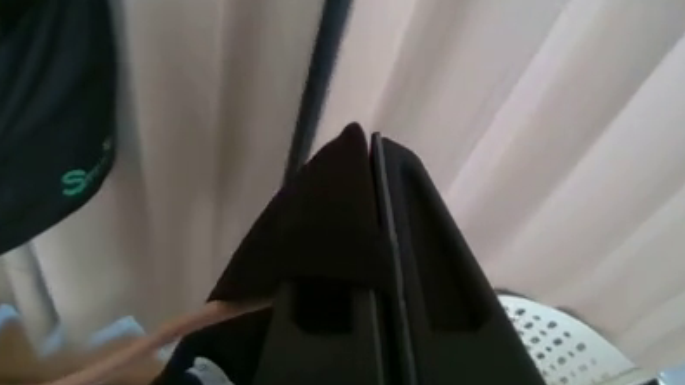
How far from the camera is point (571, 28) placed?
599mm

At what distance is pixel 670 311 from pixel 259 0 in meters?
1.019

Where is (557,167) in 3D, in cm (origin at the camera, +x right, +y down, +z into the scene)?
(28.9, -3.5, 76.6)

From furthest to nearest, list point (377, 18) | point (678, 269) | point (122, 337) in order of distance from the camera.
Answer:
point (122, 337) → point (678, 269) → point (377, 18)

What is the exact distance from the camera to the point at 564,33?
1.976 ft

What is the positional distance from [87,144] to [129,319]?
71.0 cm

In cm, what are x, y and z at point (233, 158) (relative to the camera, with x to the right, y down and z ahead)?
(-15.8, -4.9, 80.6)

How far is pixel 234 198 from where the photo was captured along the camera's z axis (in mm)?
872

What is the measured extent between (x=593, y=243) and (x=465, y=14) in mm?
525

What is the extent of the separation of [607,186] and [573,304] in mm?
392

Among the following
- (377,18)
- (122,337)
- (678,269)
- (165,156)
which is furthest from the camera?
(122,337)

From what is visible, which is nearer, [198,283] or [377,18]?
[377,18]

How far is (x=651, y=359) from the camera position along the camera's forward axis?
1.326 meters

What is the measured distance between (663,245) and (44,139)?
0.935 metres

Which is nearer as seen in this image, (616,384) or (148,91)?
(148,91)

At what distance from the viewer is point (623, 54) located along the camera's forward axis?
63.8 cm

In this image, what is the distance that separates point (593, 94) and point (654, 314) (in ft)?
2.246

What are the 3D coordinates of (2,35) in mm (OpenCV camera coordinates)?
(-300, -139, 479)

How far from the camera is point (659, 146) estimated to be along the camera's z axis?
29.77 inches

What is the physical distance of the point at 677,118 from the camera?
2.365 ft

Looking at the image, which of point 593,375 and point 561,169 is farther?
point 593,375

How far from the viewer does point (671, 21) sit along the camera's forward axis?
61.0 cm

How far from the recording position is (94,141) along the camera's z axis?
644 mm
